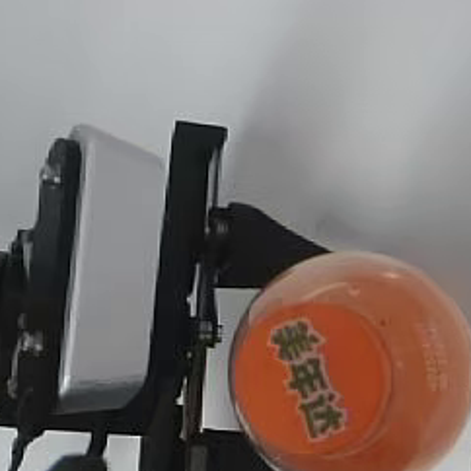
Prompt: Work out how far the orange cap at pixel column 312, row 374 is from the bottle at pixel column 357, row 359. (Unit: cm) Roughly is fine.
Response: 1 centimetre

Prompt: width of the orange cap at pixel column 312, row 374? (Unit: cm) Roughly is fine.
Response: 3 centimetres

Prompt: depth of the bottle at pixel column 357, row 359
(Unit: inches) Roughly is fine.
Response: 7 inches

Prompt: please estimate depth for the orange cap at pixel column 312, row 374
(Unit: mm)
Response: 175 millimetres

